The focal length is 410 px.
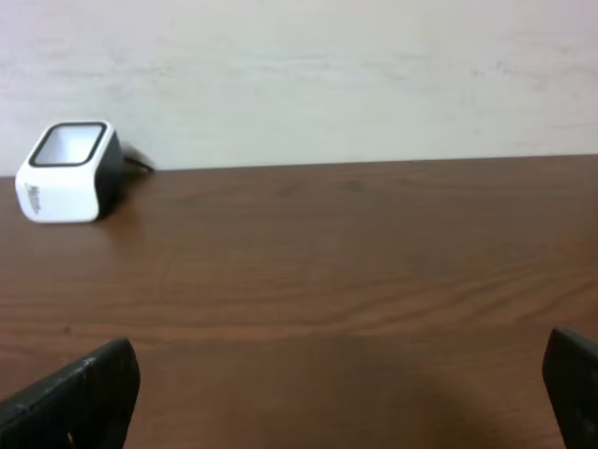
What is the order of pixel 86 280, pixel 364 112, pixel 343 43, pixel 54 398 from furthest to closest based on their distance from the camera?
pixel 364 112 → pixel 343 43 → pixel 86 280 → pixel 54 398

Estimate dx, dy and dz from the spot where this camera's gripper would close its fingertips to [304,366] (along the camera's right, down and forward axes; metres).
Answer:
(-0.003, 0.068, 0.199)

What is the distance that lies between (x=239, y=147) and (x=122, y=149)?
16.5 cm

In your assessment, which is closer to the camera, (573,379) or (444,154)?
(573,379)

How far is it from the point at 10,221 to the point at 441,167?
55.6cm

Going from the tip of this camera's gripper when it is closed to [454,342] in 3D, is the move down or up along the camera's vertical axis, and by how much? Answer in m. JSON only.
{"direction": "down", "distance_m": 0.056}

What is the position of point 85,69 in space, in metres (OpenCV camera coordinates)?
(-0.272, -0.199, 0.536)

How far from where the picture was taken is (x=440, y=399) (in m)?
0.26

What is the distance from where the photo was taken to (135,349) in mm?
319

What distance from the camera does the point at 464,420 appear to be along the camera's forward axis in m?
0.25

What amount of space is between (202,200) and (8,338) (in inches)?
9.73

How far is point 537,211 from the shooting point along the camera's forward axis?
18.03 inches

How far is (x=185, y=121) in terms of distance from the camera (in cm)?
57.1

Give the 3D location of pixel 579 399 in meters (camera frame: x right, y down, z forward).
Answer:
(0.059, 0.037, 0.079)

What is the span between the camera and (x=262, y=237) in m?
0.44

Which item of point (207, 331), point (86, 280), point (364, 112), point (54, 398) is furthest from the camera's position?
point (364, 112)

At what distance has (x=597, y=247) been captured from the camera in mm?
392

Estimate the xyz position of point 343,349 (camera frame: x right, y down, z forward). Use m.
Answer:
(0.034, 0.095, 0.305)

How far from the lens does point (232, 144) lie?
58.7cm

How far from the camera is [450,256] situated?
39.5 cm

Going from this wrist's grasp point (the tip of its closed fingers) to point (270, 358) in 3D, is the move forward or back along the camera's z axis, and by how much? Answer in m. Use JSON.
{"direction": "forward", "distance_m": 0.207}

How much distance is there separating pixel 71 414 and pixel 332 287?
0.30m

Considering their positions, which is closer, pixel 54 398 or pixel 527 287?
pixel 54 398

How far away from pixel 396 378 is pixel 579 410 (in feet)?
0.69

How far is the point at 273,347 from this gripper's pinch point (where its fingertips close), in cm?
22.6

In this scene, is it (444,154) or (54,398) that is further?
(444,154)

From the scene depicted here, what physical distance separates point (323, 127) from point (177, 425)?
42.5 cm
